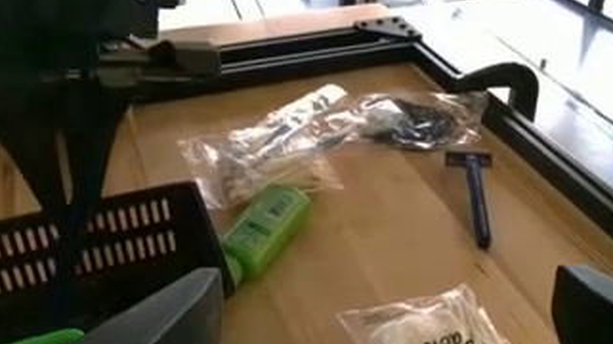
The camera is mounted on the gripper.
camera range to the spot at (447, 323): 13.4 inches
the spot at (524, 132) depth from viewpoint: 20.8 inches
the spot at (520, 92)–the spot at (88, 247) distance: 16.3 inches
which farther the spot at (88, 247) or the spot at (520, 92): the spot at (520, 92)
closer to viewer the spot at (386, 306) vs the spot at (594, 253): the spot at (386, 306)
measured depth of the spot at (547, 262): 16.4 inches
